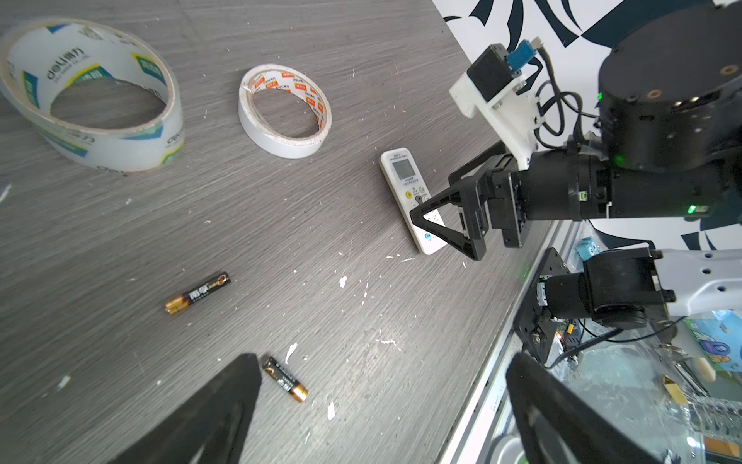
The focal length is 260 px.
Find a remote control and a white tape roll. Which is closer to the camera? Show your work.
Remote control: at (398, 165), depth ≈ 33.0 cm
White tape roll: at (266, 76), depth ≈ 27.5 cm
Depths: 27.5 < 33.0
Answer: white tape roll
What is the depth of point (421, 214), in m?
0.26
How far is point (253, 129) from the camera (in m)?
0.25
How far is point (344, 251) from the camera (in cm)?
28.1
